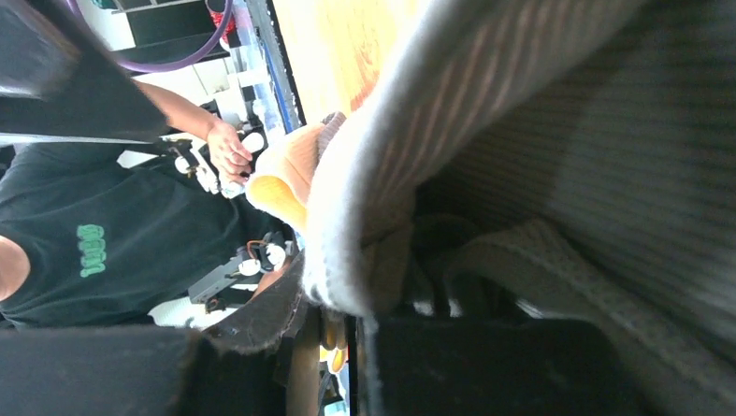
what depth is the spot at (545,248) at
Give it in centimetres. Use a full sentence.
The distance from the camera to the spot at (545,248) is 6.9 cm.
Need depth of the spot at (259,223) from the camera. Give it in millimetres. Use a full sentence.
In this image, the depth of the spot at (259,223) is roughly 971 mm.
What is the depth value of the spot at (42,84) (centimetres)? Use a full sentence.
Along the camera's viewing axis, the spot at (42,84) is 10.0 cm out.
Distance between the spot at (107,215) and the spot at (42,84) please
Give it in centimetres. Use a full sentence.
The distance from the spot at (107,215) to the spot at (42,84) is 89.0 cm.
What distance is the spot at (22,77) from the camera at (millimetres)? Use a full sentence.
From the lens, the spot at (22,77) is about 99 mm away.
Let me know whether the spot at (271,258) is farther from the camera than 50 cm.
yes
